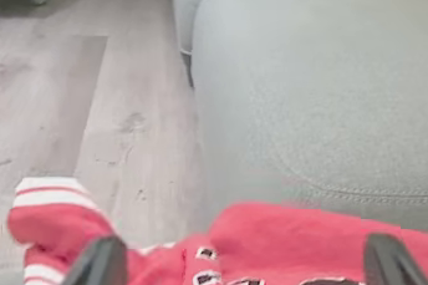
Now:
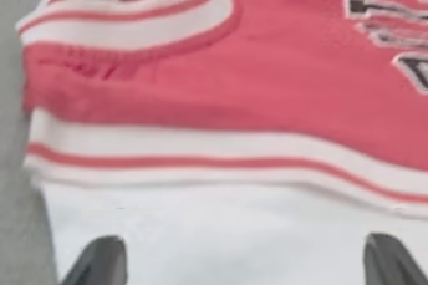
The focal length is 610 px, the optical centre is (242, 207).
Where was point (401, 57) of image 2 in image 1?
out of view
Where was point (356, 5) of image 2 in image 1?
out of view
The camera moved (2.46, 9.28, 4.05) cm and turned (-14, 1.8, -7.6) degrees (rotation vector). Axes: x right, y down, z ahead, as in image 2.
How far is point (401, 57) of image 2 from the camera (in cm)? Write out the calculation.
Same point in image 1: out of view, so can't triangulate
Depth by eye ≈ 24.4 cm
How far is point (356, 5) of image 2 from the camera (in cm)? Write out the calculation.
Same point in image 1: out of view, so can't triangulate
Depth by eye ≈ 27.8 cm
